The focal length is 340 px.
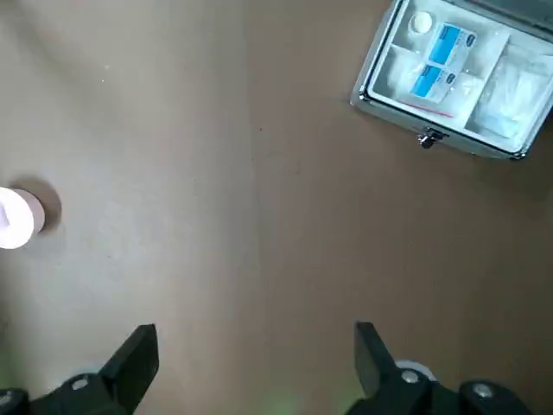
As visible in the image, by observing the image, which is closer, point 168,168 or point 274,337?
point 168,168

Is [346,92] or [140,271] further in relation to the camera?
[140,271]

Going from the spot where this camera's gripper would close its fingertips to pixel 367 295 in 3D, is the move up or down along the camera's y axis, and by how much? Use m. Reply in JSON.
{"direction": "down", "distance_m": 0.115}

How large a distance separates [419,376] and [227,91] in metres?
0.57

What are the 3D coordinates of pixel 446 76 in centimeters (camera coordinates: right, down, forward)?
(23.6, -18.5, 46.4)

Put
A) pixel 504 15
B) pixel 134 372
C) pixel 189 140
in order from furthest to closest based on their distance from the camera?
pixel 189 140
pixel 504 15
pixel 134 372

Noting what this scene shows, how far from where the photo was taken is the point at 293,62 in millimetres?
573

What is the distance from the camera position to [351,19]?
552 millimetres

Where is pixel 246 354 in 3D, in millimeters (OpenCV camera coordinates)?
(-65, 307, 705)

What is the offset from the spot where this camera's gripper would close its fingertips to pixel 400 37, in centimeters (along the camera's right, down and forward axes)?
(18.3, -29.8, 31.6)

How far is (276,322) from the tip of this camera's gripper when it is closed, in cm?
55.6

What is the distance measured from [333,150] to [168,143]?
0.30 m

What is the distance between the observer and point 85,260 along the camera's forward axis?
0.69 metres

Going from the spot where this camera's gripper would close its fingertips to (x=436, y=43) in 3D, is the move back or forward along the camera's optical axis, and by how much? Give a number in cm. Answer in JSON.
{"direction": "forward", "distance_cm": 29.4}

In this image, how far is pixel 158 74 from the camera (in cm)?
59.5

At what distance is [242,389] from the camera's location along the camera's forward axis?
0.72m

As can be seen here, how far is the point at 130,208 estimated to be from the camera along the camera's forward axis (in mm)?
654

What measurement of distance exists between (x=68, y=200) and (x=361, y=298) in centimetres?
61.3

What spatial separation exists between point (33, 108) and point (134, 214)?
27.1 centimetres

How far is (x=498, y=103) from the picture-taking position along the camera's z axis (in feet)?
1.58

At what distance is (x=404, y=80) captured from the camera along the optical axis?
1.608 feet

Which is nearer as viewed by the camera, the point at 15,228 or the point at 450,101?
the point at 450,101

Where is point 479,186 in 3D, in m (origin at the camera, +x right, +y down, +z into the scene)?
(0.360, -0.041, 0.594)

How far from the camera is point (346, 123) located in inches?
23.16

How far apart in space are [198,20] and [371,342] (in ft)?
2.00

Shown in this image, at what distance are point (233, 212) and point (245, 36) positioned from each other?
1.019 feet

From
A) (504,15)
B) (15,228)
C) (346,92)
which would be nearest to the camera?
(504,15)
